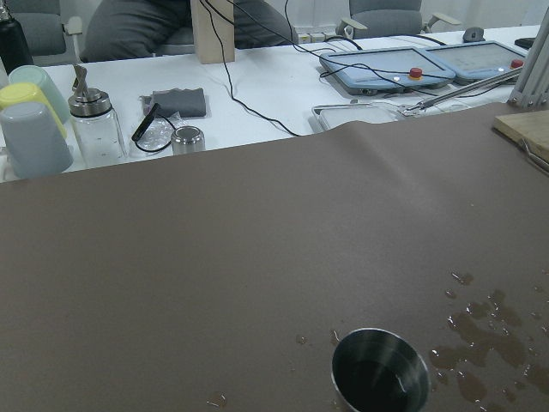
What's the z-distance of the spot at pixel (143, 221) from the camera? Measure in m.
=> approx. 0.432 metres
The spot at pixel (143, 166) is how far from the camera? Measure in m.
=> approx. 0.509 metres
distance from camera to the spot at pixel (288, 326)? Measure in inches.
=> approx. 13.3 inches
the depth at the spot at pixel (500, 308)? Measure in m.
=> approx. 0.361 metres
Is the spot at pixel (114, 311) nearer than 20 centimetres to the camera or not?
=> no
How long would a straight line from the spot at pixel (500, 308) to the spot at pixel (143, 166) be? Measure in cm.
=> approx. 42.5 centimetres
